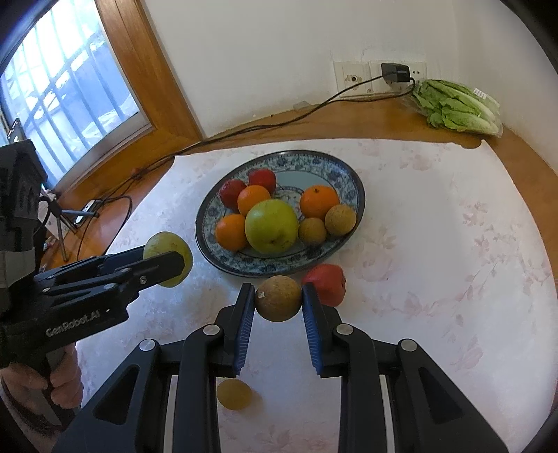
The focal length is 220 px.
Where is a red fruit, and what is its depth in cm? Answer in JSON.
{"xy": [328, 279], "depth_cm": 13.8}
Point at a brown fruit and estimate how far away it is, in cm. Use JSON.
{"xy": [278, 296], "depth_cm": 11.0}
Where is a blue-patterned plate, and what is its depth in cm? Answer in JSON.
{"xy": [297, 169], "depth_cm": 25.4}
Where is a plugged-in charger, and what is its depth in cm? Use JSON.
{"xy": [392, 71], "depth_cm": 31.1}
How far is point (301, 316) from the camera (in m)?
0.15
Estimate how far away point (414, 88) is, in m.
0.28
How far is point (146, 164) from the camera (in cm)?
44.6
